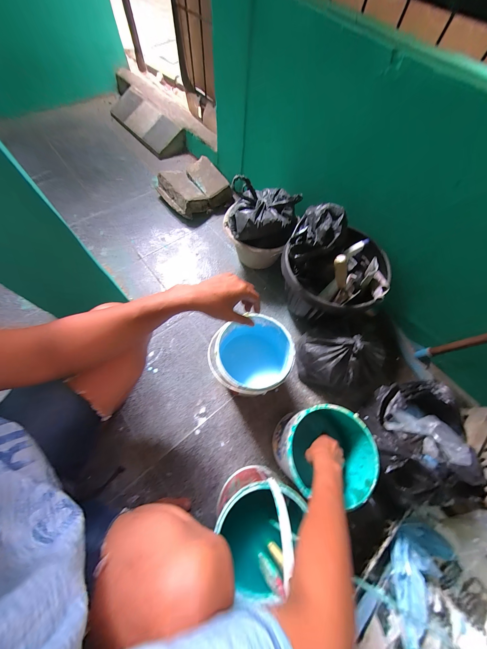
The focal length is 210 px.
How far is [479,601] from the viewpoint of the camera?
1.578 ft

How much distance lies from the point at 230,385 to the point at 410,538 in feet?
1.754

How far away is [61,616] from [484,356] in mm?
912

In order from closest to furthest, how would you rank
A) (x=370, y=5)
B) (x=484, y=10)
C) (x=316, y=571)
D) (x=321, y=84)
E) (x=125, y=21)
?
(x=316, y=571)
(x=484, y=10)
(x=370, y=5)
(x=321, y=84)
(x=125, y=21)

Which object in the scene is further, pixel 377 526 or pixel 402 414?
pixel 377 526

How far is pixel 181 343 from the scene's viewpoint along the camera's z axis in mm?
689

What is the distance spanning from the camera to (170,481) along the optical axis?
0.534 metres

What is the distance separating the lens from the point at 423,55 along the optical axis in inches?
14.85

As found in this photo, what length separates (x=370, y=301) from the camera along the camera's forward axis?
52.6 cm

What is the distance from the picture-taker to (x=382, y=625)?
1.441 ft

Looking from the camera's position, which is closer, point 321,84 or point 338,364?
point 338,364

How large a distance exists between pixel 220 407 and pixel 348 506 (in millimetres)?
354

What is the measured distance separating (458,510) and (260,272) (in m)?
0.812

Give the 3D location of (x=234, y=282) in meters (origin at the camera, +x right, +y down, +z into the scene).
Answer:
(-0.014, -0.069, 0.349)

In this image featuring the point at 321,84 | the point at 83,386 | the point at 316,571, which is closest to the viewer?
the point at 316,571

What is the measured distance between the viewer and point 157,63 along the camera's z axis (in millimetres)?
1637

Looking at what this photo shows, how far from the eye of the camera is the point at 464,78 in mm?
388

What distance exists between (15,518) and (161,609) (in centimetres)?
15.7

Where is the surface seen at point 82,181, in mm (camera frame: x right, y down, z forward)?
(-745, -662, 992)

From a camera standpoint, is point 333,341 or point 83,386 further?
point 333,341

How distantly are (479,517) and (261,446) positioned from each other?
0.489 metres

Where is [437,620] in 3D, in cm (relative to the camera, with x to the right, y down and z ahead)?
(40.8, 62.5, 45.2)

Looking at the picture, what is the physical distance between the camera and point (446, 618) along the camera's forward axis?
454 millimetres
